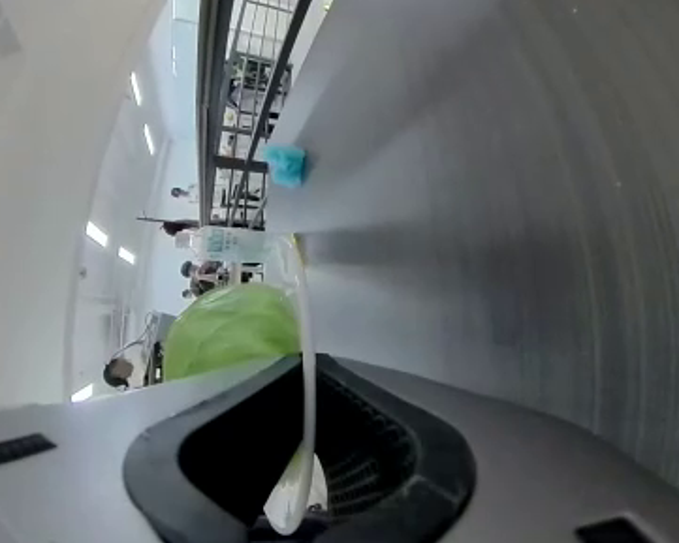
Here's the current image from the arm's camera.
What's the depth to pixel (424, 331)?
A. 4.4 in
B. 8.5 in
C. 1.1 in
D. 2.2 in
B
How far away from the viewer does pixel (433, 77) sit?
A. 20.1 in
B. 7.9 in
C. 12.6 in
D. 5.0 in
B
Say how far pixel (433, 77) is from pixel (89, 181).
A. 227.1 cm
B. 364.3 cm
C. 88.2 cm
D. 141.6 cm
B
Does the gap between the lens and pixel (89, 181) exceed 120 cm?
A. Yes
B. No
A
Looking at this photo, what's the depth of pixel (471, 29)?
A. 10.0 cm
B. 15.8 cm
B
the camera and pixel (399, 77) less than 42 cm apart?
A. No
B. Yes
B
